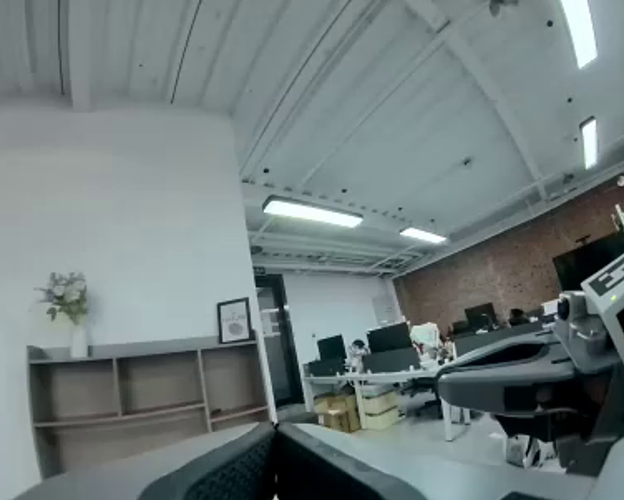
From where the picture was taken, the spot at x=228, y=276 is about 4.0 feet away.
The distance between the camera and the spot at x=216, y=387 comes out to 3.1 feet.
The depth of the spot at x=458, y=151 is 9.4 feet.
